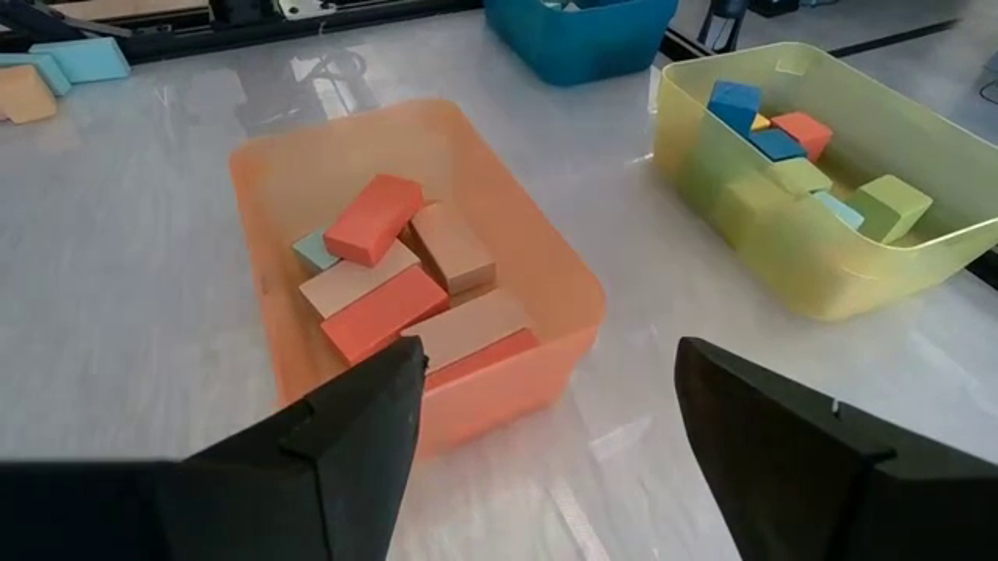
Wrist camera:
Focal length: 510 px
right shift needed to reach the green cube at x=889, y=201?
Yep
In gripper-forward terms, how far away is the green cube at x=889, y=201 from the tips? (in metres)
0.200 m
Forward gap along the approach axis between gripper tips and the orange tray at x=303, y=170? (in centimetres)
19.3 cm
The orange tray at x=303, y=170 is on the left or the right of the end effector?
Left
